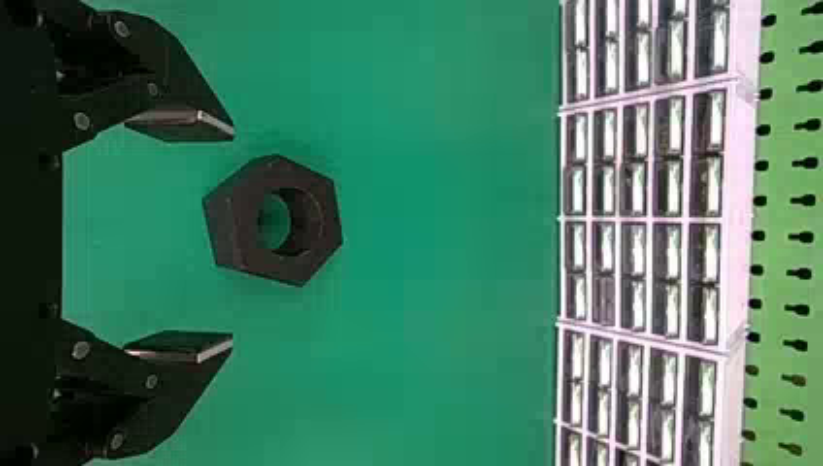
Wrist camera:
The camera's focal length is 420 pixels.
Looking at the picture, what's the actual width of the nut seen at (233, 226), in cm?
About 9.4cm.

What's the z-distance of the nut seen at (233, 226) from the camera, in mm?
About 274mm.

